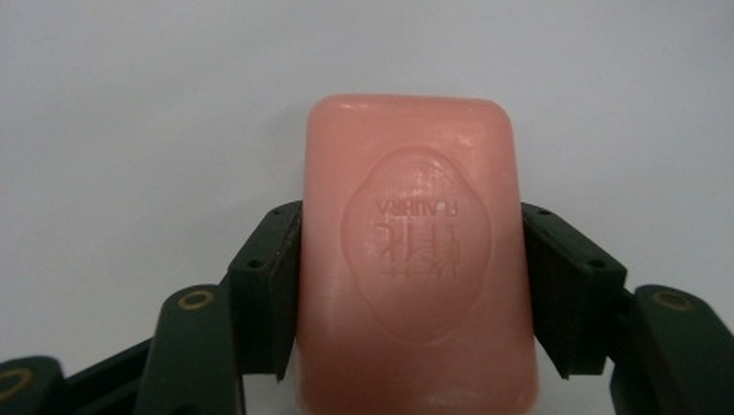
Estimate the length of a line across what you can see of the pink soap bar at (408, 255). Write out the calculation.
True span: about 4.8 cm
Endpoints: (302, 255), (523, 255)
Apparent span = 523 - 302 = 221 px
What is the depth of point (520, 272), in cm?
8.0
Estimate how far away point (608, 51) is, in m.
0.13
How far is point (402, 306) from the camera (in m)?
0.07
